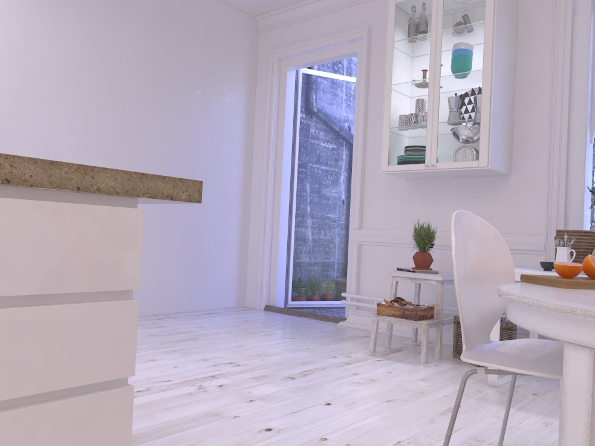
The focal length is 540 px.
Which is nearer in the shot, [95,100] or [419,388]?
[419,388]

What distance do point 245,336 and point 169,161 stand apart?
1.78 meters

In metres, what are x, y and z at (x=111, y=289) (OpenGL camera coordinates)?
(-0.32, -0.11, -0.93)

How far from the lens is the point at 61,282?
862 mm

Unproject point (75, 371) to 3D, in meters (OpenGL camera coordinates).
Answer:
(-0.37, -0.25, -0.88)

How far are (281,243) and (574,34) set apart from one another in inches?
118

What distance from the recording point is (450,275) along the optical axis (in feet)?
11.5

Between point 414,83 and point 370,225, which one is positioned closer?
point 414,83

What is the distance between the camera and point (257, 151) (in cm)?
542

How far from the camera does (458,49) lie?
11.9ft

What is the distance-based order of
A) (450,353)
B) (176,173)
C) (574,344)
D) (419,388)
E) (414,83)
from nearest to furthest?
(574,344) < (419,388) < (450,353) < (414,83) < (176,173)

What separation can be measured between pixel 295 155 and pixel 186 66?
135 cm

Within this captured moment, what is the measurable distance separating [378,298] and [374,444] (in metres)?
2.42

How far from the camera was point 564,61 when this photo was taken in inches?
140

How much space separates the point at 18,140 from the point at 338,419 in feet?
9.74

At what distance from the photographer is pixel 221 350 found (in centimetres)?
335

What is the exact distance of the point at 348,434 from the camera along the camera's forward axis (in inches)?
79.6

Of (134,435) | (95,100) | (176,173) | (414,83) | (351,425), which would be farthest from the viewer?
(176,173)

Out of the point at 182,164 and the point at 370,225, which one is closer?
the point at 370,225

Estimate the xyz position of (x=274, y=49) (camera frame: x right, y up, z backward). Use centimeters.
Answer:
(-22, 172, -533)

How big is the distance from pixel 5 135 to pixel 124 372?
10.9 feet

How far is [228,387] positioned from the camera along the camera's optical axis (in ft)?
8.40

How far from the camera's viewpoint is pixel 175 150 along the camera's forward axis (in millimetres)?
4739
